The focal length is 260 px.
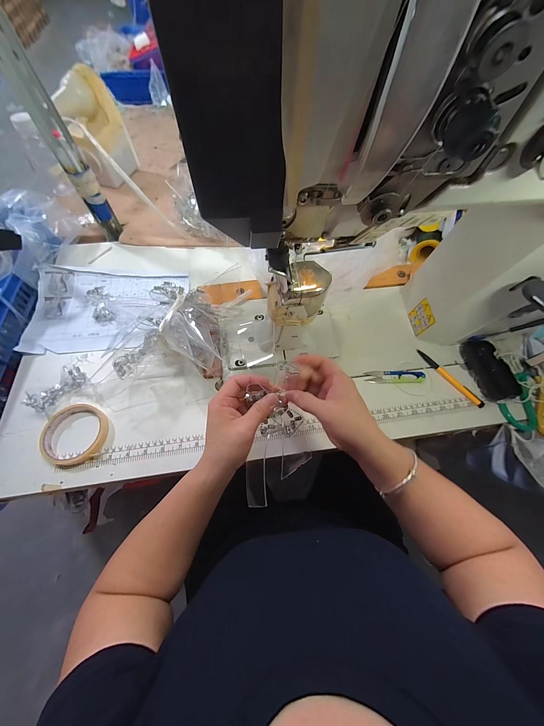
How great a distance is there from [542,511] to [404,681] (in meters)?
1.440

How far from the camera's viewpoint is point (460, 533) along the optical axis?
0.273m

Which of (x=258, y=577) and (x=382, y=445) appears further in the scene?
(x=382, y=445)

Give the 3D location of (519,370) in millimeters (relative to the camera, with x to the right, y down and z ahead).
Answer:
(437, 13, 460)

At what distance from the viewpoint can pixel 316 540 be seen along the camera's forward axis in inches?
10.77

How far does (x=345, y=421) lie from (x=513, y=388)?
0.359m

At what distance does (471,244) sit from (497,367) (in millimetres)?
231

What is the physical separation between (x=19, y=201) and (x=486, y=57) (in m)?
0.741

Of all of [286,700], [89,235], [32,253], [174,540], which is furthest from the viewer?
[89,235]

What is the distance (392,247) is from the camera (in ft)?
1.566

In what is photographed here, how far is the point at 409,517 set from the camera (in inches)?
11.76

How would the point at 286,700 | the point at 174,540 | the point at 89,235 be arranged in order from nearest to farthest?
the point at 286,700
the point at 174,540
the point at 89,235

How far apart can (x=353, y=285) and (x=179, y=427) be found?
395 mm

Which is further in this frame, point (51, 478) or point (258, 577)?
point (51, 478)

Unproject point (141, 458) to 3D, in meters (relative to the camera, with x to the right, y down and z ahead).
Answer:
(-0.196, 0.143, 0.392)

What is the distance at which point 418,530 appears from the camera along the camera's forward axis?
0.976ft

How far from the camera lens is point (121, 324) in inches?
19.65

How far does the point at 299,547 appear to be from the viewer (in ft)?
0.880

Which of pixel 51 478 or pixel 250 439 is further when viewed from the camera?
pixel 51 478

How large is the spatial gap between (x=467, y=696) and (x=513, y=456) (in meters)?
0.410

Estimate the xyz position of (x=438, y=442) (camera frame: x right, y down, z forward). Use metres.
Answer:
(0.364, 0.174, 0.571)

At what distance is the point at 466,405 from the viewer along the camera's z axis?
17.36 inches

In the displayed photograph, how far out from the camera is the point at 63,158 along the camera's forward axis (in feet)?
1.493
